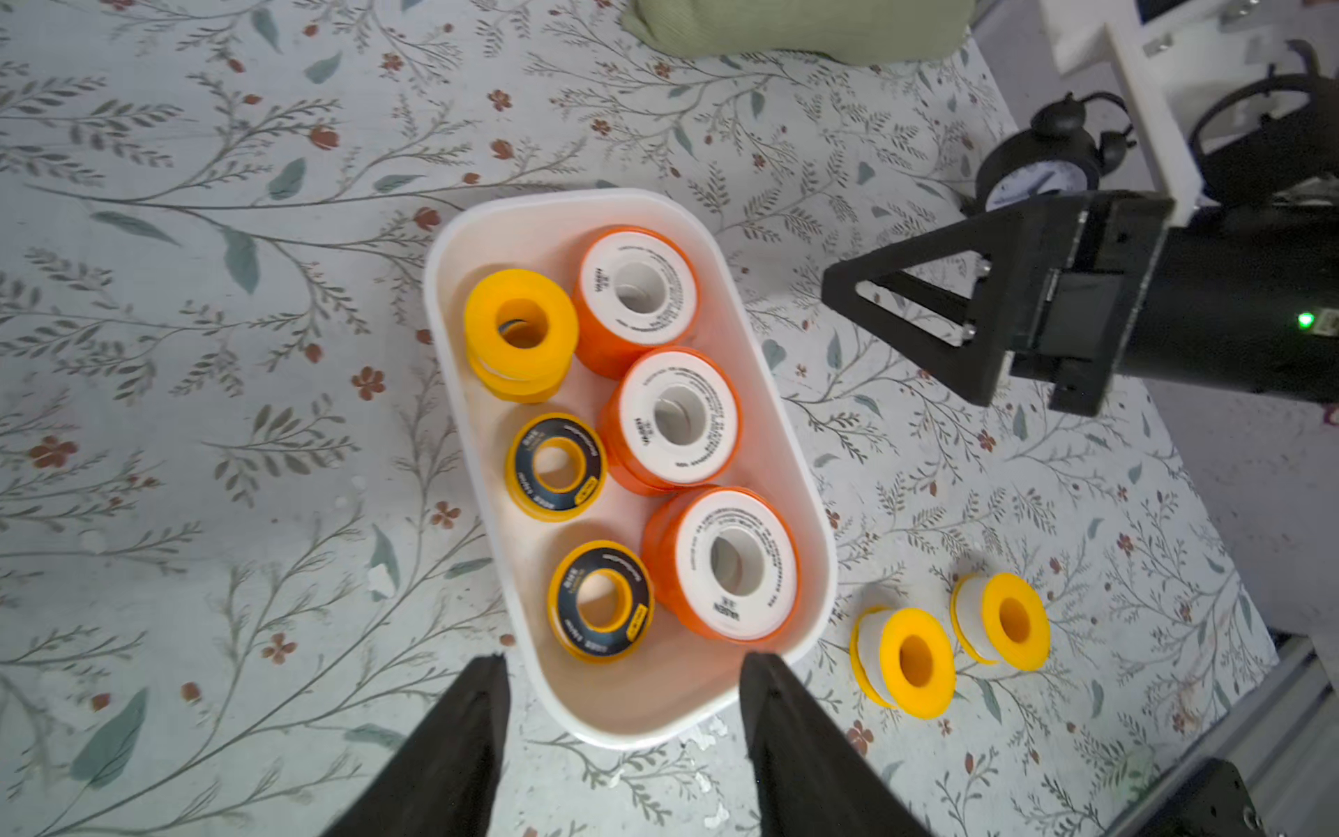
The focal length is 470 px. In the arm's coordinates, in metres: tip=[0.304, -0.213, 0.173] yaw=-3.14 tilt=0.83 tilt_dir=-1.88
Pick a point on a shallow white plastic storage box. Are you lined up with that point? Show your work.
Shallow white plastic storage box: pixel (630, 713)
Where the gripper would land if lowered vertically: (541, 618)
Offset right in the picture ≈ 0.036 m
Offset up in the picture ≈ -0.035 m
Picture right, in the arm's axes = (cos(yaw), sin(yaw)) = (cos(-3.14), sin(-3.14)) = (-1.000, -0.002)
Picture up, in the arm's axes = (-sin(yaw), cos(yaw)) = (0.002, -1.000)
Move = offset right * picture right + offset up * picture up = 0.036 * (-1.000, -0.002) + (-0.035) * (0.002, -1.000) = (-0.036, 0.035) m
New position = tip + move = (0.304, -0.213) + (-0.036, 0.035) = (0.268, -0.178) m
Distance to move = sqrt((-0.036)^2 + 0.035^2) = 0.050 m
Lined up (within 0.02 m)? 0.050 >= 0.02, so no
